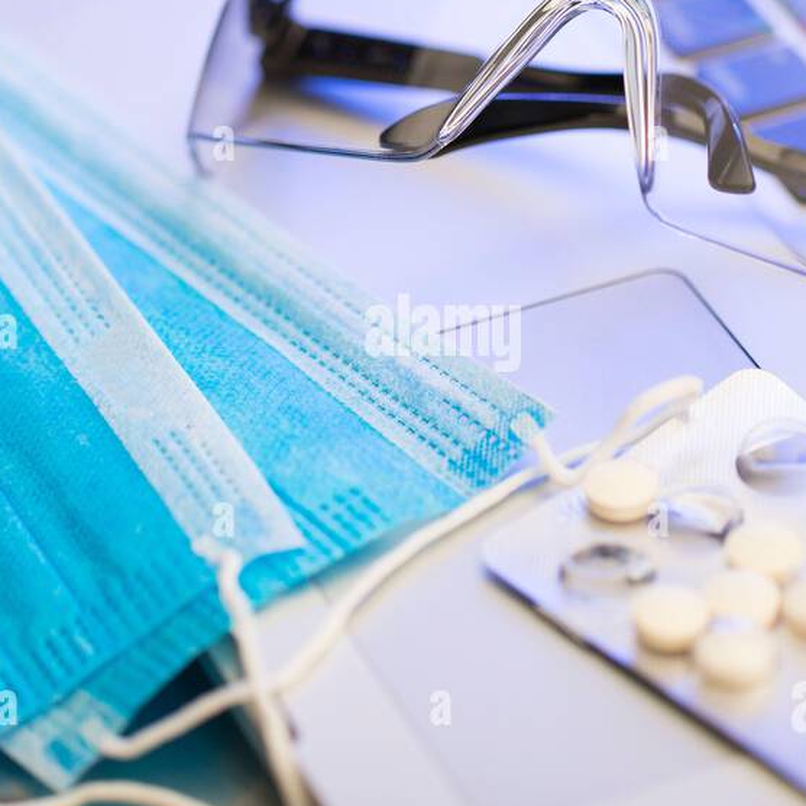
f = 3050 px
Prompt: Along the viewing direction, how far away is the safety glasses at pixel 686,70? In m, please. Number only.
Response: 0.548

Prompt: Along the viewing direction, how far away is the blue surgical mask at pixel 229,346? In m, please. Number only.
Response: 0.500

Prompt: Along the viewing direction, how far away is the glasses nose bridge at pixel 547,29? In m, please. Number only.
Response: 0.509

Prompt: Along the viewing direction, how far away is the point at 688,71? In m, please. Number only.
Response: 0.547

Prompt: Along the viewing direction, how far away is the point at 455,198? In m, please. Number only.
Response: 0.534

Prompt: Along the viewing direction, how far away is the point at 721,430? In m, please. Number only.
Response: 0.479

